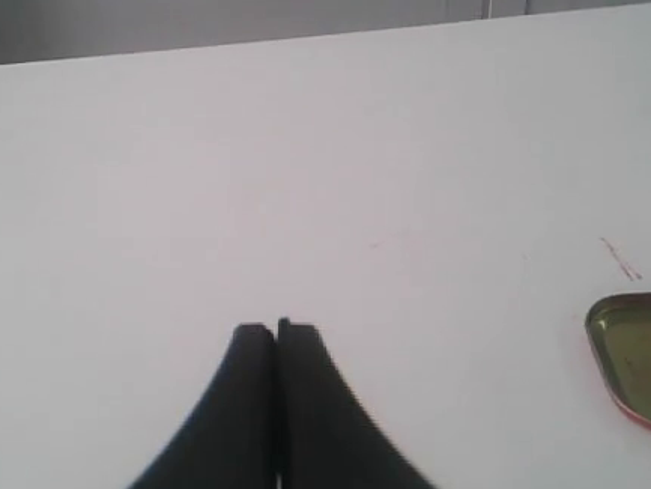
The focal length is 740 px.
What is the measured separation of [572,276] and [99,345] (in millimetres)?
271

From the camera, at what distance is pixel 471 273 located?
44.6cm

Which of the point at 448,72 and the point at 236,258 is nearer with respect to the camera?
the point at 236,258

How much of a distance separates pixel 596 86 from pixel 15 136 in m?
0.487

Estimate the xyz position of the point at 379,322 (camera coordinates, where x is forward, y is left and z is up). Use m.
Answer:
(0.418, -0.029, -0.043)

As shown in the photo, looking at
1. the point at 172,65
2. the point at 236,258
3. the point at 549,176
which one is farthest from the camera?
the point at 172,65

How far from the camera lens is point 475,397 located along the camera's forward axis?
1.233ft

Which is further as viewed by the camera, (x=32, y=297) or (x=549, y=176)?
(x=549, y=176)

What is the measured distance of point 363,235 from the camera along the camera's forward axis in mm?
479

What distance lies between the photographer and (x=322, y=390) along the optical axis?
0.094m

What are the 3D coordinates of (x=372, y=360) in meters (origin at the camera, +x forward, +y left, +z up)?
(0.397, -0.024, -0.060)

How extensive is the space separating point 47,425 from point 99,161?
255 mm

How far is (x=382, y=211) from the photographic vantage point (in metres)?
0.498

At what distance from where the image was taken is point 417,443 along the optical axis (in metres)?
0.357

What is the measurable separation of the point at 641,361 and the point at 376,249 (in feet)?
0.511

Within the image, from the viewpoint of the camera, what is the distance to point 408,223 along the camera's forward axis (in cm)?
48.7

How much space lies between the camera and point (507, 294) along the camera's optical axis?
431 mm

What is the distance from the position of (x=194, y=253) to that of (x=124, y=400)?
0.119 m

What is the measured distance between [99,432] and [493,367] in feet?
0.654

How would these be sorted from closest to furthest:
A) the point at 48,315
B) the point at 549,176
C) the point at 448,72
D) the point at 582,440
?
1. the point at 582,440
2. the point at 48,315
3. the point at 549,176
4. the point at 448,72

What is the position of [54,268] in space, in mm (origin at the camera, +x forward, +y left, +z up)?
(469, 175, -16)

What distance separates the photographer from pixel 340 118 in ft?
1.982
